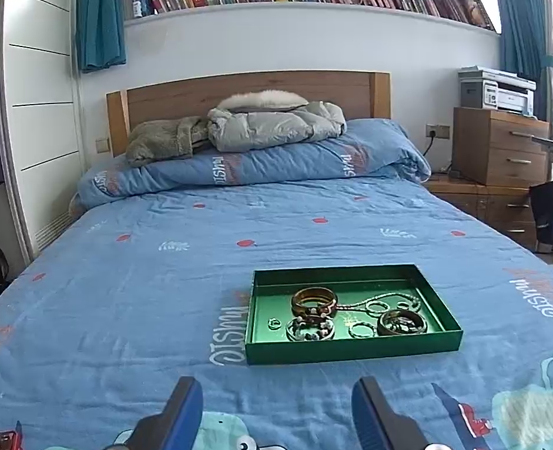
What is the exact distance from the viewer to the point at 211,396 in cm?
39.4

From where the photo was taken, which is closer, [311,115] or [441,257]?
[441,257]

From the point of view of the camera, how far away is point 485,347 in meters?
0.44

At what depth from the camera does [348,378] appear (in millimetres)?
408

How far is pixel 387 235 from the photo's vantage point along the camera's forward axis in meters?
0.90

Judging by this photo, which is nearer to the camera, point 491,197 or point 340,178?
point 340,178

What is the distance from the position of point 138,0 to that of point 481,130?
204.0cm

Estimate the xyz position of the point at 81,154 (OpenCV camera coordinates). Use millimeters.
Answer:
(-1144, -461, 1903)

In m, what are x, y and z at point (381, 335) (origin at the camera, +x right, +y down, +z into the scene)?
(0.152, 0.155, 0.488)

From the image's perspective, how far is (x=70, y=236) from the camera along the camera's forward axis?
1074mm

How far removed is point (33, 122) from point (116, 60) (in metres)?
0.59

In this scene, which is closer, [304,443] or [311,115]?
[304,443]

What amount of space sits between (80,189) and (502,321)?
1.57m

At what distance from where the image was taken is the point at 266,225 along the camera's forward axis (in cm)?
98.1

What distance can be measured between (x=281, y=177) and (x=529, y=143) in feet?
4.82

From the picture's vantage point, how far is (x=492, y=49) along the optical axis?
6.148 ft

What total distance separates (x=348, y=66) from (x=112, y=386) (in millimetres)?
1964

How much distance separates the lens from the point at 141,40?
5.813 feet

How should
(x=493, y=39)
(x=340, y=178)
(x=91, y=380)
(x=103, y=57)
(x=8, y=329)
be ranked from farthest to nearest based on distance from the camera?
(x=493, y=39)
(x=103, y=57)
(x=340, y=178)
(x=8, y=329)
(x=91, y=380)

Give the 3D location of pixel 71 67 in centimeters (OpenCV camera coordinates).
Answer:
(-117.6, -98.2, 174.0)

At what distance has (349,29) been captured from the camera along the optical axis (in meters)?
1.83

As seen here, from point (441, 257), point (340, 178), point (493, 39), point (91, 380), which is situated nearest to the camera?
point (91, 380)

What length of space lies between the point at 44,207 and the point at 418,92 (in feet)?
6.95
